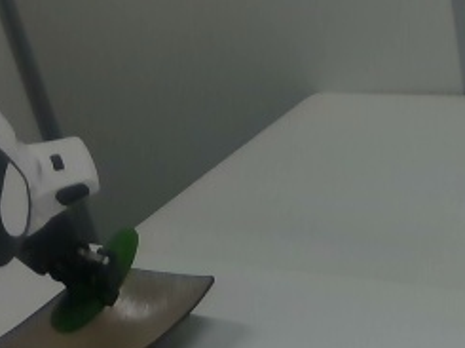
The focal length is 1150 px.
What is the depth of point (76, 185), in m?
1.15
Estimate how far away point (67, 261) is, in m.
1.24
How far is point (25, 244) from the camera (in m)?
1.18
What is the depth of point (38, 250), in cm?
119.1
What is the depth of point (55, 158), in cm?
115.7
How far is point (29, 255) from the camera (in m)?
1.20
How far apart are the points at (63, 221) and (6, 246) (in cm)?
16.2
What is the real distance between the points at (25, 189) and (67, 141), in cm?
11.7
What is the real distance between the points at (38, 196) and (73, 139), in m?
0.08
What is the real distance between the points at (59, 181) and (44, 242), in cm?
7.7
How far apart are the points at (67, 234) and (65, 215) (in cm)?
2.0
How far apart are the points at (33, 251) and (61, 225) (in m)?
0.04
